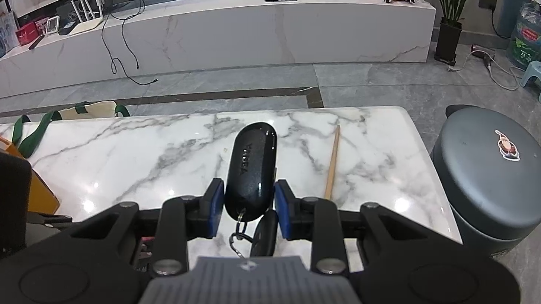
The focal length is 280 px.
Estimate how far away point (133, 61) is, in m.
1.316
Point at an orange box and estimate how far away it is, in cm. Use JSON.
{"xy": [42, 201], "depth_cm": 27.2}
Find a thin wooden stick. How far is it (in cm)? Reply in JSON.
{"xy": [336, 138], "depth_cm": 34.8}
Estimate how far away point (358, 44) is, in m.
1.199
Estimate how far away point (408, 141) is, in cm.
33.1
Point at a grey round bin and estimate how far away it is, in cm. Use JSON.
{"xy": [489, 144], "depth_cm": 29.8}
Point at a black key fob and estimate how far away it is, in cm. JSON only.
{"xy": [249, 184], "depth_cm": 13.2}
